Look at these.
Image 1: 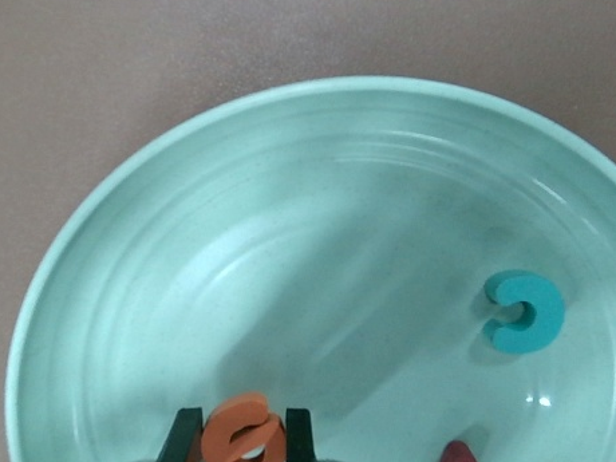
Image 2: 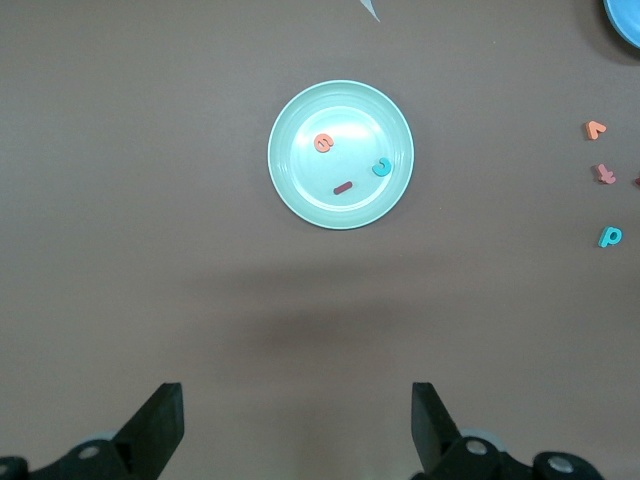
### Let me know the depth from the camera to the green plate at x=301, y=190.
54.8 cm

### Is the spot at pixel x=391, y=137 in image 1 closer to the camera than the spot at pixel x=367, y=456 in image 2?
yes

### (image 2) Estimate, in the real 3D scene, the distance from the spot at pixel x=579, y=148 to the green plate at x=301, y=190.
40.2 cm

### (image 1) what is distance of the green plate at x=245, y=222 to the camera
15.1 cm

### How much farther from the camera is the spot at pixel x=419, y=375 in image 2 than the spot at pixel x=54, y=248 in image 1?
47.0 cm

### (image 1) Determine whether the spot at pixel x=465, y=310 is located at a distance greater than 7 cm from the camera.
yes

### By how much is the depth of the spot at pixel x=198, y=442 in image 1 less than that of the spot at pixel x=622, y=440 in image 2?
47.4 cm

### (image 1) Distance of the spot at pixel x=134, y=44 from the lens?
14.8 cm

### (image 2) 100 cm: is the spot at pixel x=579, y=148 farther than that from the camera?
no

